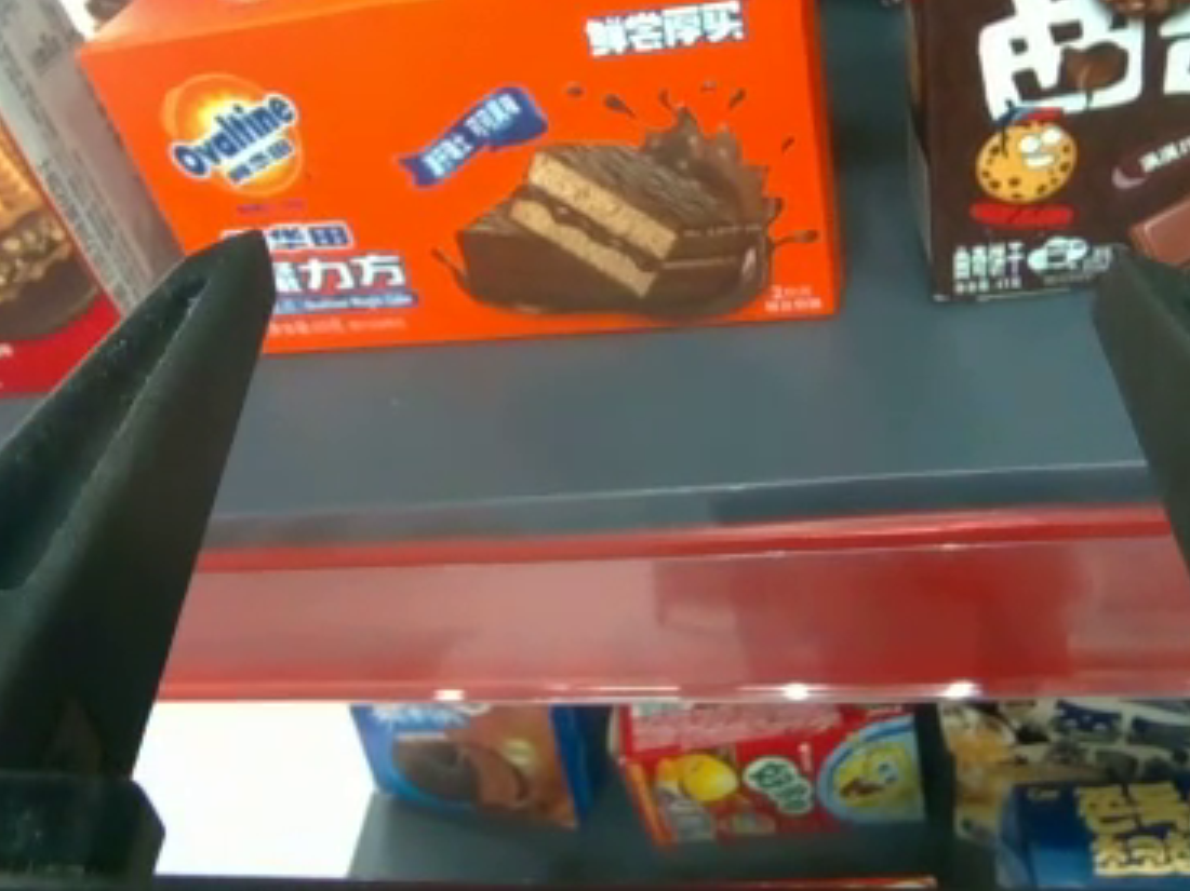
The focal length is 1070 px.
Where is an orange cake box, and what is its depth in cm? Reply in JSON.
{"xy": [494, 115], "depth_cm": 25.4}
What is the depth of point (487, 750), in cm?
60.1
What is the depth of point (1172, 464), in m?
0.110
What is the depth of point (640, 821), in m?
0.599
